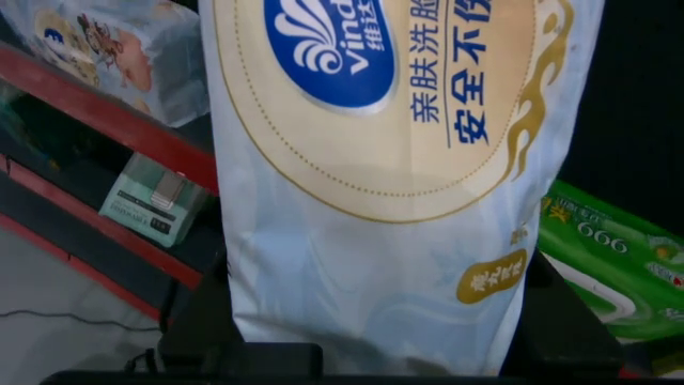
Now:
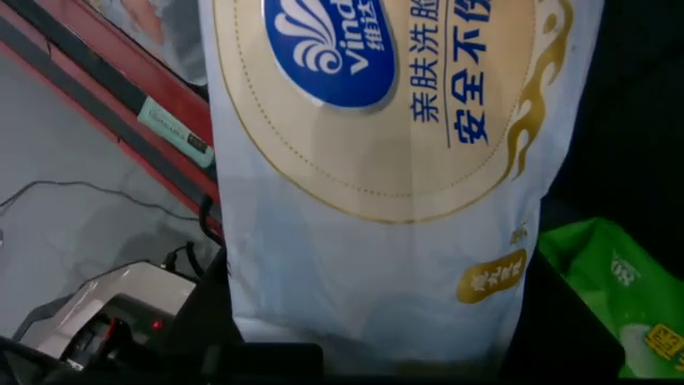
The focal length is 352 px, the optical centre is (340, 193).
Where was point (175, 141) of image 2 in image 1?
[138, 228]
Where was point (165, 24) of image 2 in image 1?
[154, 71]
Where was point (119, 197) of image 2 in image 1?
[67, 319]
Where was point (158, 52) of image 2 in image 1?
[144, 99]
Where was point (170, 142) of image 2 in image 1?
[133, 229]
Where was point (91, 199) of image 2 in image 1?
[33, 327]
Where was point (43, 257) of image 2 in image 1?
out of view
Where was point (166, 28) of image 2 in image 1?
[153, 76]
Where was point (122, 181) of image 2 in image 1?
[72, 301]
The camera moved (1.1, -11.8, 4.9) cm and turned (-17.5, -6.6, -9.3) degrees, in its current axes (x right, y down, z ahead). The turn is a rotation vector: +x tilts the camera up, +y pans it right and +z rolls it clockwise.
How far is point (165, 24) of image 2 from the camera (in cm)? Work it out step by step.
Match in image 1: (154, 71)
Lens distortion: small
With the camera's turn undone = (154, 71) rotated by (17.5, 6.6, 9.3) degrees = (208, -88)
Disparity in y = -88 - 24 = -112 px
Pixels from centre = -88 - 193 = -281 px
Depth = (focal length × move down - pixels from centre × move ahead) / disparity = (352 × (-11.8) - (-281) × 4.9) / (-112) = (-4153.6 - (-1376.9)) / (-112) = -2776.7 / (-112) = 24.8 cm
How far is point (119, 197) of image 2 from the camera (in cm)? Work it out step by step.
Match in image 1: (67, 319)
Lens distortion: small
With the camera's turn undone = (67, 319) rotated by (17.5, 6.6, 9.3) degrees = (129, 165)
Disparity in y = 165 - 197 = -32 px
Pixels from centre = 165 - 193 = -28 px
Depth = (focal length × move down - pixels from centre × move ahead) / disparity = (352 × (-11.8) - (-28) × 4.9) / (-32) = (-4153.6 - (-137.2)) / (-32) = -4016.4 / (-32) = 125.5 cm
